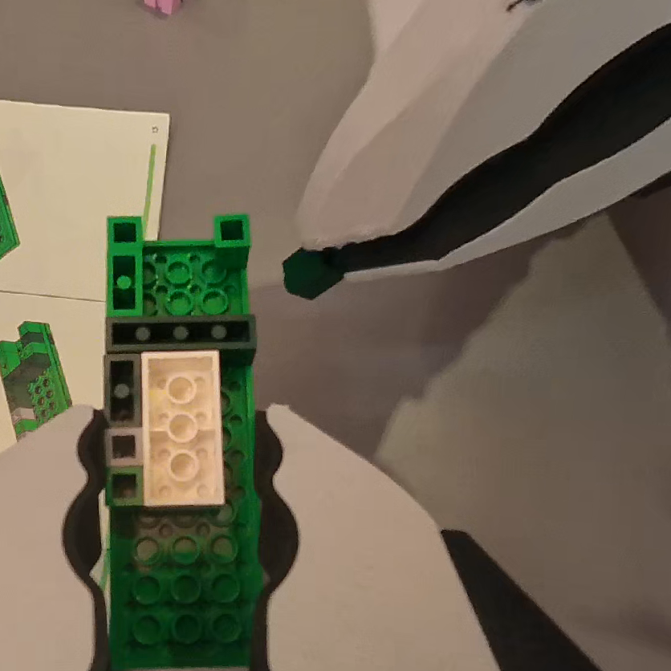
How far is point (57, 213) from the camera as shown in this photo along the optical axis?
0.898 feet

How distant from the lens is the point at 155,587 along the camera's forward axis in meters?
0.12

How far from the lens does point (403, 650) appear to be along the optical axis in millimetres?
74

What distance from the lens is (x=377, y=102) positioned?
4.81 inches

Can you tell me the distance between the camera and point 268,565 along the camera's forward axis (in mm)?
101

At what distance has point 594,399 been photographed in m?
0.31

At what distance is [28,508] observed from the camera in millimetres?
85

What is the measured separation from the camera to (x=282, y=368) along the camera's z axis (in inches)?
10.75
